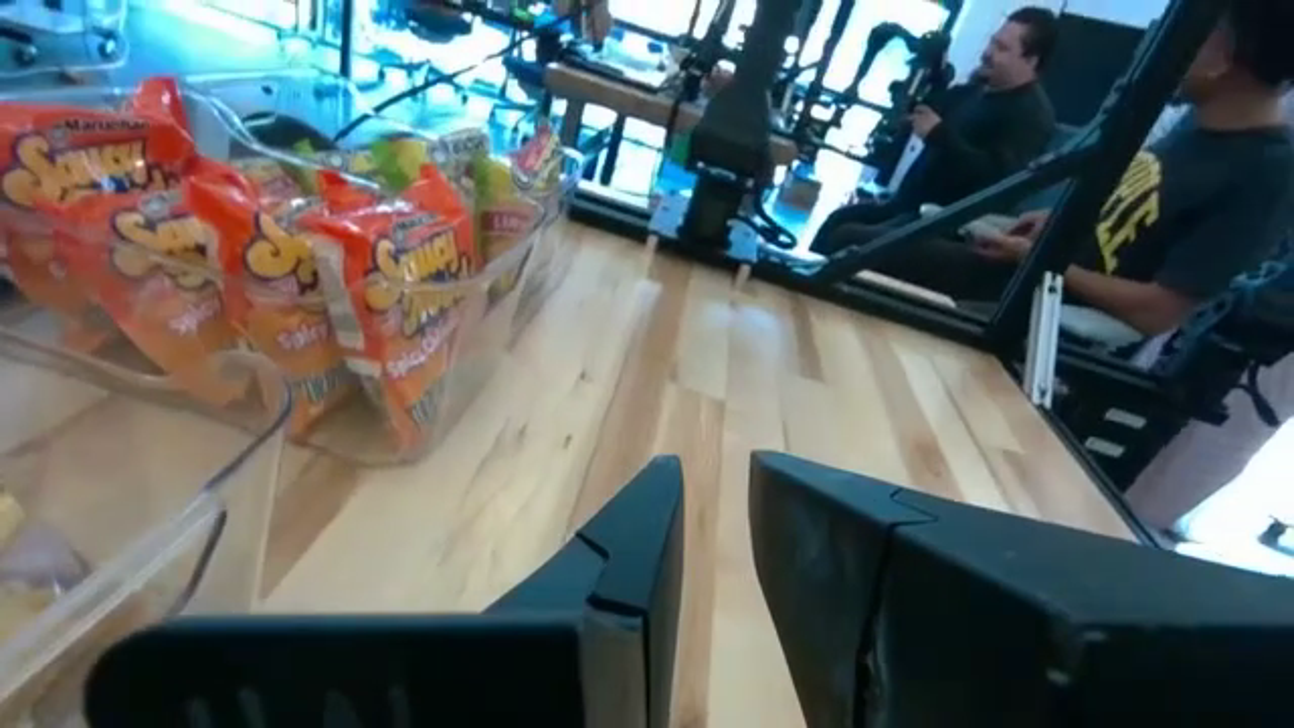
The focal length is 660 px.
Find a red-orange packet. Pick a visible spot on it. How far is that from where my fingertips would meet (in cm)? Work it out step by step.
Where the fingertips would meet: at (714, 485), depth ~ 11.0 cm
Red-orange packet: at (275, 306), depth ~ 30.8 cm
Forward = object depth - fingertip depth = 30.8 - 11.0 = 19.8 cm
Right of the fingertips ~ -18.9 cm
Down from the fingertips ~ -4.9 cm
Distance = sqrt(forward**2 + right**2 + down**2) = sqrt(19.8**2 + (-18.9)**2 + (-4.9)**2) = 27.8 cm
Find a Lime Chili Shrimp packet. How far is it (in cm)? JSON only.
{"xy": [397, 261], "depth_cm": 31.6}
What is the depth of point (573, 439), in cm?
39.1
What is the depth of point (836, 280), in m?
0.764
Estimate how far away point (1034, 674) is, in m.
0.039
